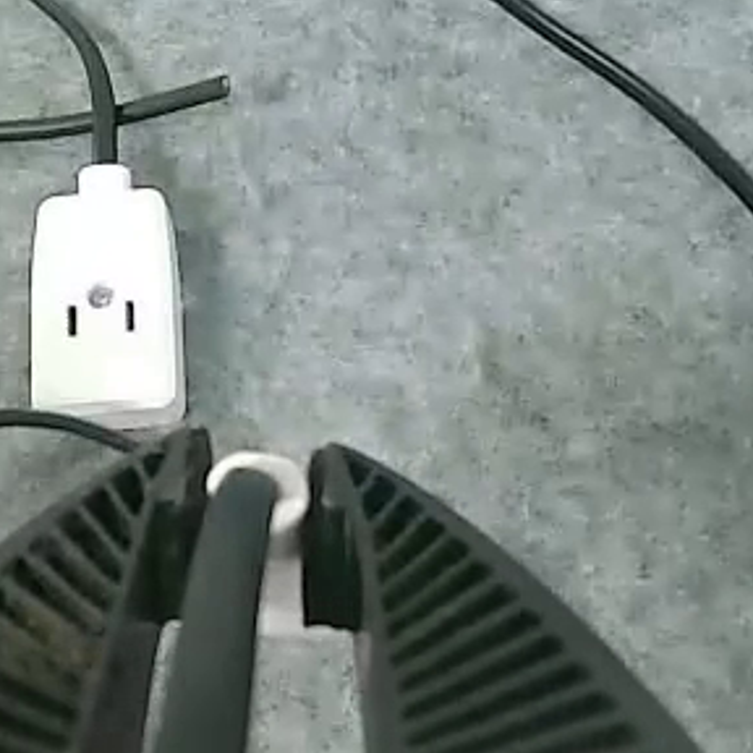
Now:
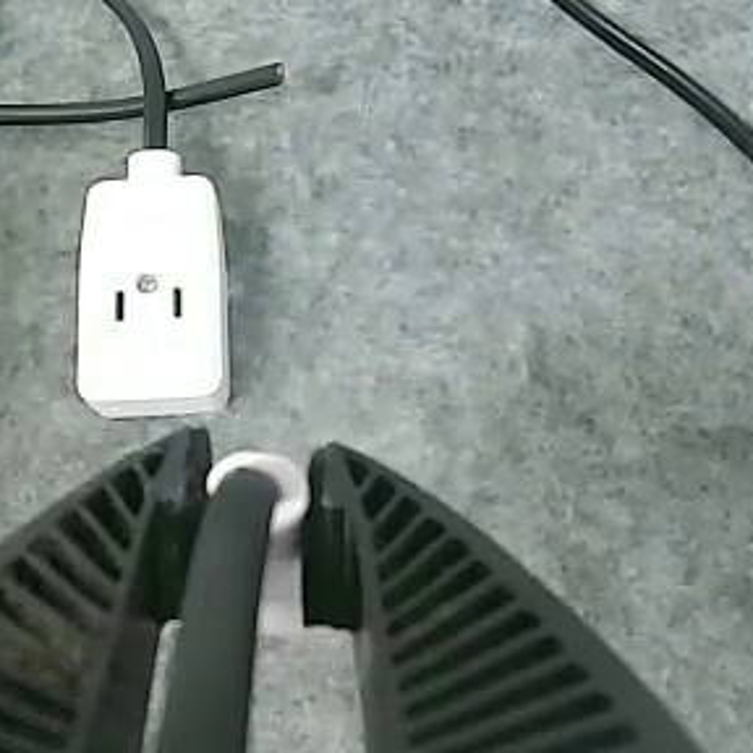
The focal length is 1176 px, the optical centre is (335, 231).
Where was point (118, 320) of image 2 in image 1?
[72, 335]
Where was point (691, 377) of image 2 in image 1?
[643, 372]
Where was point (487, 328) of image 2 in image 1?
[441, 330]
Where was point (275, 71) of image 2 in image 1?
[222, 83]
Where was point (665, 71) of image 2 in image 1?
[609, 69]
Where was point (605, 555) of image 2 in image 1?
[562, 552]
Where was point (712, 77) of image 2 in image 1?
[656, 73]
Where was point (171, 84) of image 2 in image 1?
[120, 98]
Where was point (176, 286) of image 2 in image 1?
[128, 299]
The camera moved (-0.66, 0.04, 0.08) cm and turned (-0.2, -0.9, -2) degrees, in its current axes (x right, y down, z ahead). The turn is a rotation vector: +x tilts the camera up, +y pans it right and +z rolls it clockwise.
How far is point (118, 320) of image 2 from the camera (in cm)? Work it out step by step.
Match in image 1: (72, 335)
Lens distortion: small
With the camera's turn undone = (72, 335) rotated by (0.2, 0.9, 2) degrees = (88, 322)
Shift in x = 88 - 118 = -30 px
Pixels from centre = 88 - 335 = -247 px
Depth = (focal length × move right - pixels from centre × move ahead) / shift = (1176 × (-0.66) - (-247) × 0.08) / (-30) = (-776.16 - (-19.76)) / (-30) = -756.4 / (-30) = 25.2 cm
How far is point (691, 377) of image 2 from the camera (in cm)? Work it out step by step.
Match in image 1: (643, 372)
Lens distortion: small
With the camera's turn undone = (643, 372) rotated by (0.2, 0.9, 2) degrees = (658, 379)
Shift in x = 658 - 691 = -33 px
Pixels from centre = 658 - 335 = 323 px
Depth = (focal length × move right - pixels from centre × move ahead) / shift = (1176 × (-0.66) - 323 × 0.08) / (-33) = (-776.16 - 25.84) / (-33) = -802 / (-33) = 24.3 cm
